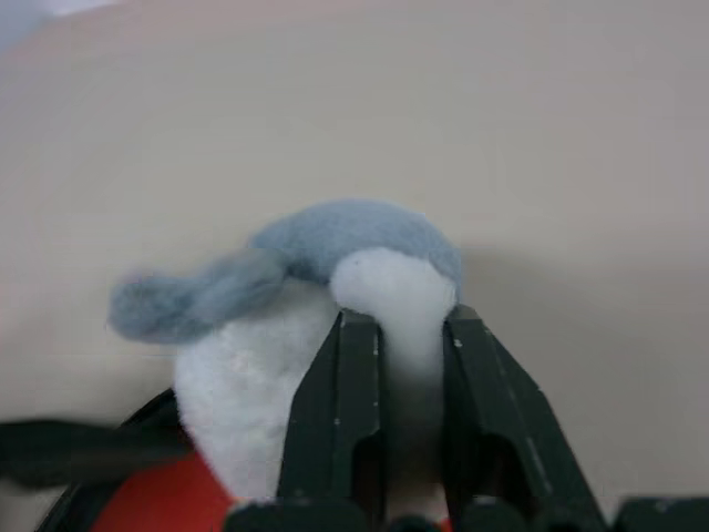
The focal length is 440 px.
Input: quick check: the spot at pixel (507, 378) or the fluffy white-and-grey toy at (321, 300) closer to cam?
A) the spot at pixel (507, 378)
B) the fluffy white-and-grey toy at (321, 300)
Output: A
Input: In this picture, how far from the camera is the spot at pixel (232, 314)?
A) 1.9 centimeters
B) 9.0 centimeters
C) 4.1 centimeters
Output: B
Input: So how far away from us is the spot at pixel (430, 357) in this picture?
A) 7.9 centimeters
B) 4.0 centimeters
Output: A
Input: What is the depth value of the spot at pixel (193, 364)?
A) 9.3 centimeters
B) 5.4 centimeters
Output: A
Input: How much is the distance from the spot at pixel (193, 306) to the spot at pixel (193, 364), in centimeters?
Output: 1.3 centimeters
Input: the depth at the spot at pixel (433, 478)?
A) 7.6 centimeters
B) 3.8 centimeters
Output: A
